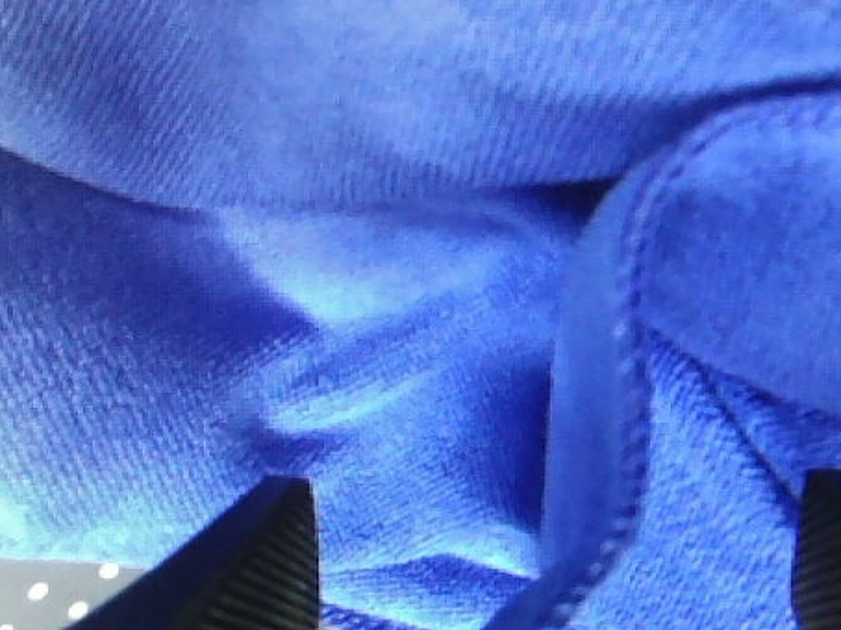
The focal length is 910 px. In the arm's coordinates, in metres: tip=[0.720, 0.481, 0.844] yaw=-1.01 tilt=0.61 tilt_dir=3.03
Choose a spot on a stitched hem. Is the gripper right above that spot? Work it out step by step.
Stitched hem: at (593, 434)
Spot straight below the gripper: (551, 541)
Gap right in the picture ≈ 0.004 m
Gap up in the picture ≈ 0.025 m
Picture right, in the arm's axes = (cos(yaw), sin(yaw)) = (cos(-1.01), sin(-1.01)) = (0.532, -0.847)
Picture up, in the arm's axes = (-sin(yaw), cos(yaw)) = (0.847, 0.532)
Move = gap right * picture right + gap up * picture up = 0.004 * (0.532, -0.847) + 0.025 * (0.847, 0.532) = (0.023, 0.010) m
Goal = tip + move = (0.720, 0.481) + (0.023, 0.010) = (0.743, 0.491) m
Length of the move = sqrt(0.023^2 + 0.010^2) = 0.025 m
Lined up (within 0.02 m)? 0.025 >= 0.02, so no
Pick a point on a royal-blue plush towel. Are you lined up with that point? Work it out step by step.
Royal-blue plush towel: at (521, 175)
Spot straight below the gripper: (551, 541)
Gap right in the picture ≈ -0.014 m
Gap up in the picture ≈ 0.042 m
Picture right, in the arm's axes = (cos(yaw), sin(yaw)) = (cos(-1.01), sin(-1.01)) = (0.532, -0.847)
Picture up, in the arm's axes = (-sin(yaw), cos(yaw)) = (0.847, 0.532)
Move = gap right * picture right + gap up * picture up = -0.014 * (0.532, -0.847) + 0.042 * (0.847, 0.532) = (0.028, 0.034) m
Goal = tip + move = (0.720, 0.481) + (0.028, 0.034) = (0.748, 0.515) m
Length of the move = sqrt(0.028^2 + 0.034^2) = 0.044 m
Lined up (within 0.02 m)? 0.044 >= 0.02, so no
